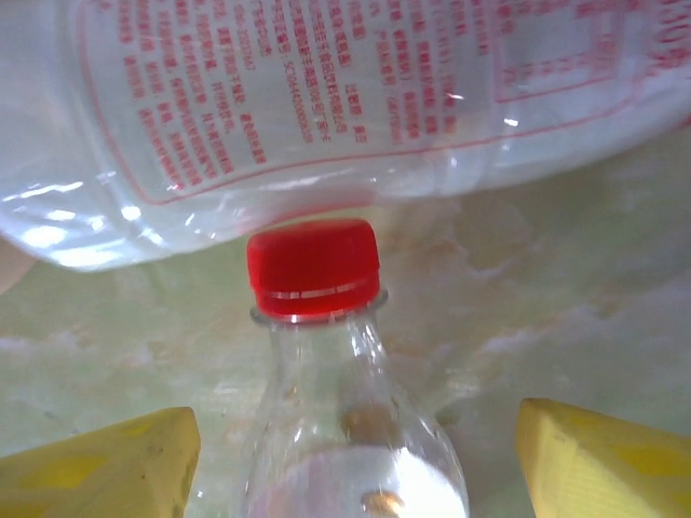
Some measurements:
[request] Depth estimate for point [584, 460], please. In mm, please. Digits only.
[reply] 67
[request] Determine the distance from point [444, 418] to point [230, 407]. In mm, please. Digits only.
[reply] 74
[request] Less than 99 millimeters between the lens and point [444, 418]?
[reply] No.
[request] Who's closer to the camera, point [230, 407] or point [556, 447]?
[reply] point [556, 447]
[request] Depth to point [401, 288], please. In mm, please. Digits only.
[reply] 130
[request] What's the depth of point [394, 289] in this frame (mm)? Digits only.
[reply] 130
[request] Less than 200 millimeters from the camera: is that where point [613, 392] is?
[reply] Yes.
[request] Calculate the distance from point [401, 288] to point [556, 447]. In mm, please. Digits only.
[reply] 64
